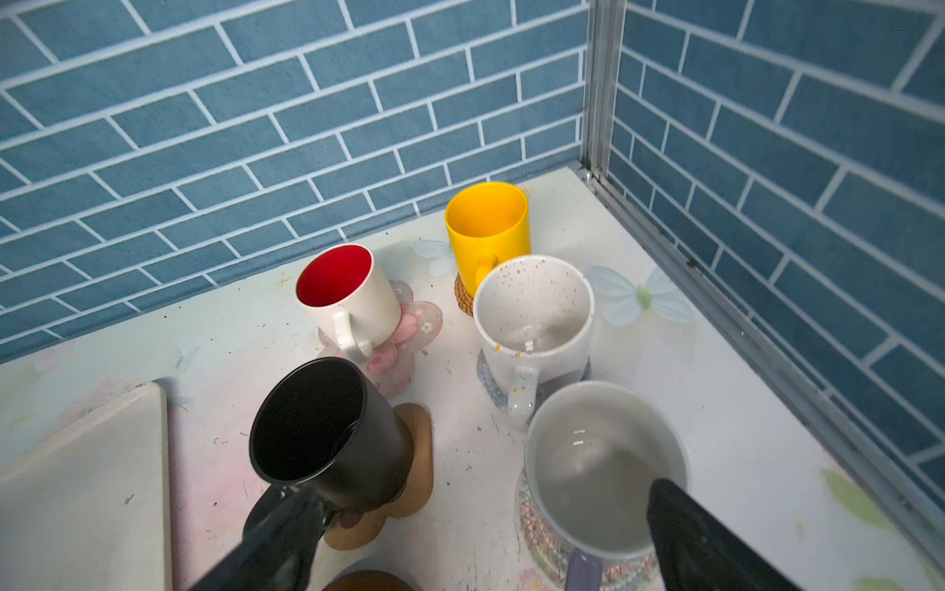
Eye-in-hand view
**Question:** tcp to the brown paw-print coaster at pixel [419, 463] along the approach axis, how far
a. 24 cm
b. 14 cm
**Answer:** b

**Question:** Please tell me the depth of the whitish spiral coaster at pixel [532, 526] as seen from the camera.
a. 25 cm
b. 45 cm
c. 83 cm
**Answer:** a

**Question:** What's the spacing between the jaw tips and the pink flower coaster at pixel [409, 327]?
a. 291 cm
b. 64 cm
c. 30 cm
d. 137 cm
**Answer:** c

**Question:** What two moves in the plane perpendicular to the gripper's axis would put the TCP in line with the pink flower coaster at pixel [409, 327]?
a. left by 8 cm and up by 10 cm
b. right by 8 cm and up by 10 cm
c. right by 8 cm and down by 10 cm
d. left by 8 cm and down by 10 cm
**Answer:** d

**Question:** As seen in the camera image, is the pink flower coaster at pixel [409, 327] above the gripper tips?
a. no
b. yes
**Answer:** b

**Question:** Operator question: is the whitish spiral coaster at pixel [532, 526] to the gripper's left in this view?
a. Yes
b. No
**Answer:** b

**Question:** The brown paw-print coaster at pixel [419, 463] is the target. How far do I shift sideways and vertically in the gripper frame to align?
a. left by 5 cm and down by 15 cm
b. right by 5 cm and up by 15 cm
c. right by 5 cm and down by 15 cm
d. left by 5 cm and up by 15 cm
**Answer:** a

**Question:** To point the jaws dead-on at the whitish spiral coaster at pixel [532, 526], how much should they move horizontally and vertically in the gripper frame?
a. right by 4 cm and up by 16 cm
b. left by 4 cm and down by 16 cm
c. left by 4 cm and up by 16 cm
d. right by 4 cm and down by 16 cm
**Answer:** d

